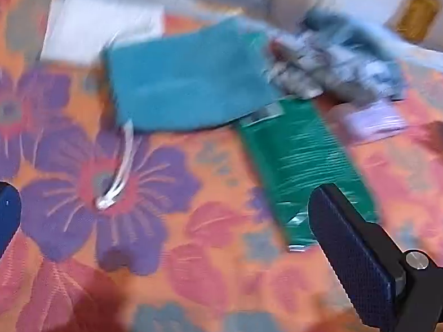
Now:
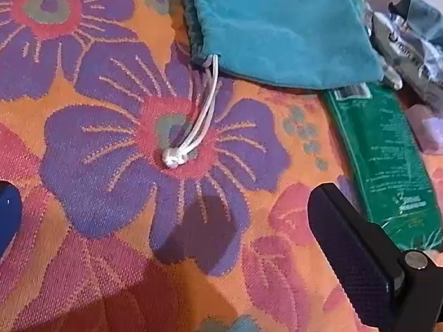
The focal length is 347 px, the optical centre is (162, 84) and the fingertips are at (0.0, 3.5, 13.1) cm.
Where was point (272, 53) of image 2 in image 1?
[177, 105]
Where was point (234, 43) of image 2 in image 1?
[144, 106]
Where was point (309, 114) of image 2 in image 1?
[221, 144]
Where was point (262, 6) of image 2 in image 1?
[167, 67]
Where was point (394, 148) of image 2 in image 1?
[307, 152]
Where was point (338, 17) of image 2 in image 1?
[235, 57]
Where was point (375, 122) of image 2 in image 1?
[284, 136]
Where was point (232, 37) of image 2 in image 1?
[142, 101]
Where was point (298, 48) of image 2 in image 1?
[201, 94]
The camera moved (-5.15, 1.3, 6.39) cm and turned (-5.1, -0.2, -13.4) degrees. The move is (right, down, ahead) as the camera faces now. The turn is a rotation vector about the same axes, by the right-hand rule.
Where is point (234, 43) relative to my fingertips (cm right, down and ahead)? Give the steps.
Match in image 1: (144, 106)
Lens distortion: small
Without the rotation = (144, 106) rotated by (5.1, 0.2, 13.4) degrees = (144, 71)
Disparity in x = 144 - 234 = -90 px
Pixels from centre = 144 - 162 = -18 px
Depth = (focal length * move right - pixels from centre * move ahead) / disparity = (347 * (-5.15) - (-18) * 6.39) / (-90) = (-1787.05 - (-115.02)) / (-90) = -1672.03 / (-90) = 18.6 cm
Right of the camera = (x - centre x) * depth / focal length = (234 - 162) * 18.6 / 347 = 3.9 cm
Down from the camera = (y - centre y) * depth / focal length = (43 - 84) * 18.6 / 347 = -2.2 cm
From the fingertips = (right, down, depth) - fingertips = (3.9, -2.2, 18.6) - (0.0, 3.5, 13.1) = (3.9, -5.7, 5.5) cm
Is that point where the fingertips would close? no
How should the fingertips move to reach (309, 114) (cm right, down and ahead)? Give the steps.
Match in image 1: (221, 144)
Lens distortion: too large to triangulate
Estimated depth ~ 19.2 cm
Right of the camera ~ 8.7 cm
Down from the camera ~ 1.8 cm
From the fingertips = (right, down, depth) - fingertips = (8.7, 1.8, 19.2) - (0.0, 3.5, 13.1) = (8.7, -1.7, 6.1) cm
Is that point where the fingertips would close? no
